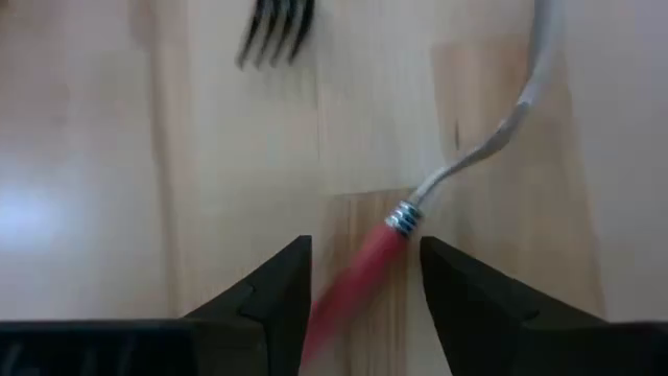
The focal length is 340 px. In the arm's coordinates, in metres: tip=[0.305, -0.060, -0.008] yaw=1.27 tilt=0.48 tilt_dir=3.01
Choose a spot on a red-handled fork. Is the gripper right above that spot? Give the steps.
Red-handled fork: at (360, 277)
Going straight down, the gripper lands at: (368, 250)
Error right in the image ≈ -0.003 m
Error up in the image ≈ -0.008 m
Image right, in the arm's axes = (cos(yaw), sin(yaw)) = (cos(1.27), sin(1.27)) = (0.296, 0.955)
Image up, in the arm's axes = (-sin(yaw), cos(yaw)) = (-0.955, 0.296)
Move = error right · image right + error up · image up = -0.003 · (0.296, 0.955) + (-0.008) · (-0.955, 0.296) = (0.007, -0.005) m
Target = tip + move = (0.305, -0.060) + (0.007, -0.005) = (0.312, -0.065) m
Distance to move = √(0.007² + (-0.005)²) = 0.009 m
Lined up (within 0.02 m)? 0.009 < 0.02, so yes
